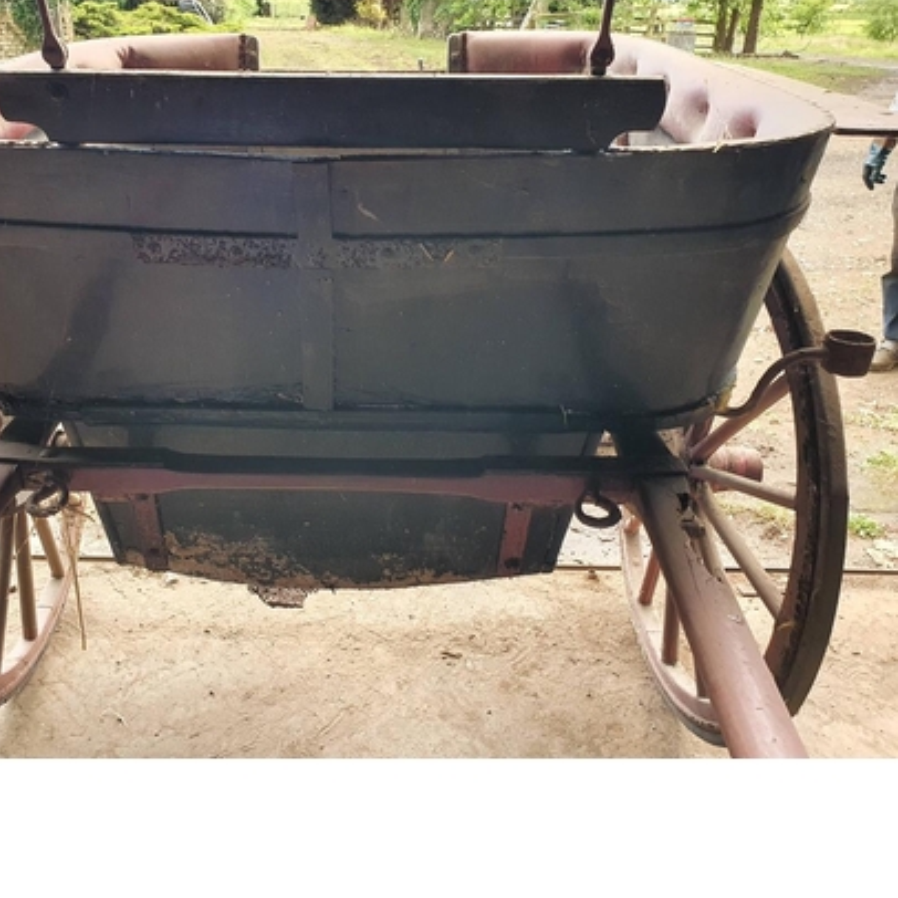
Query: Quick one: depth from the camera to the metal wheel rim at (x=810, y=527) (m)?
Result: 2.05
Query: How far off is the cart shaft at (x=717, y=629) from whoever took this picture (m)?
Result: 1.61
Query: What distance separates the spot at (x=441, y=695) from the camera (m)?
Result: 2.63
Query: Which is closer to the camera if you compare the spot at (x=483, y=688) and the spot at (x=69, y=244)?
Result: spot at (x=69, y=244)
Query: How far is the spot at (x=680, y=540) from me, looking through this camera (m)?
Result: 1.69
